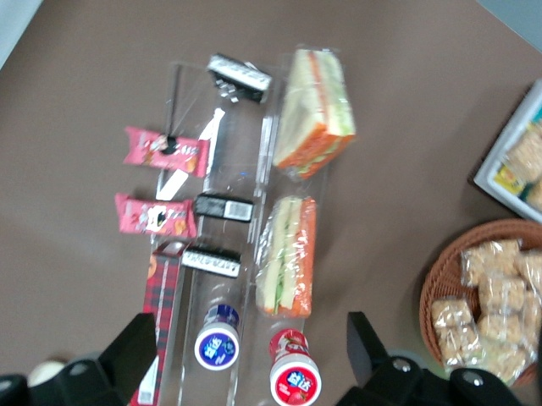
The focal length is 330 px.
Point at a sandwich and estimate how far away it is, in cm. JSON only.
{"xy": [317, 127], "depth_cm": 29.3}
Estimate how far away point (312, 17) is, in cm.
53.2
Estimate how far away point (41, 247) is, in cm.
54.2
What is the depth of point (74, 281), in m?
0.551
